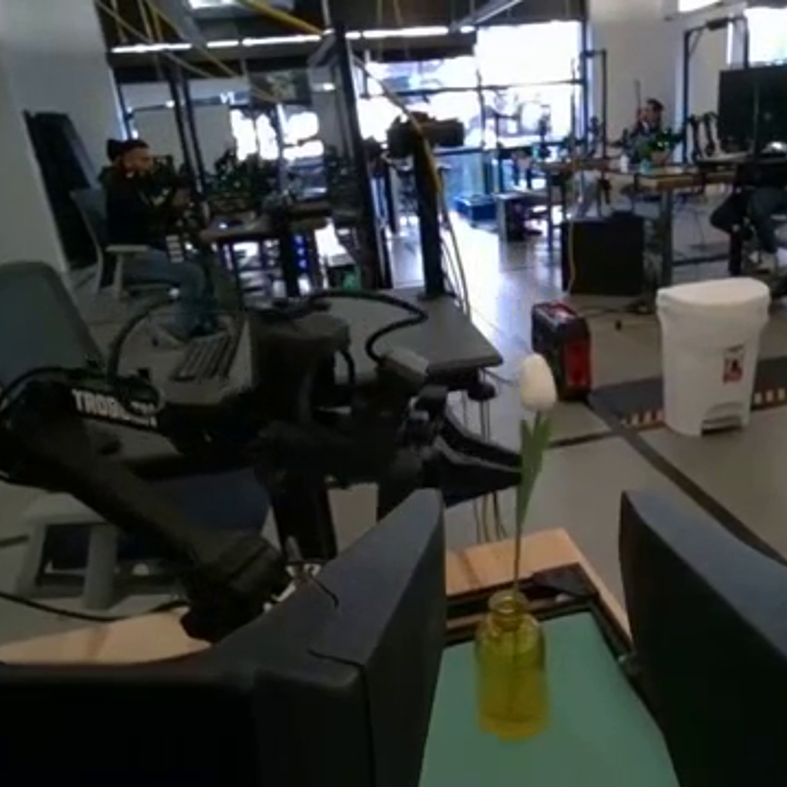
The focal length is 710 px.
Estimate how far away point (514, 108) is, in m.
5.513
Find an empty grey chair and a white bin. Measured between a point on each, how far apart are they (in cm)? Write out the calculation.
Empty grey chair: pixel (22, 329), depth ~ 151.2 cm
White bin: pixel (718, 357), depth ~ 293.2 cm
Offset across the image ~ 199.6 cm
Depth offset = 293.2 - 151.2 = 142.0 cm
Total distance = sqrt(offset across the image**2 + depth offset**2) = sqrt(199.6**2 + 142.0**2) = 245.0 cm
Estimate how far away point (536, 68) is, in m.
5.465
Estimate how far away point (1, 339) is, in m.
1.425
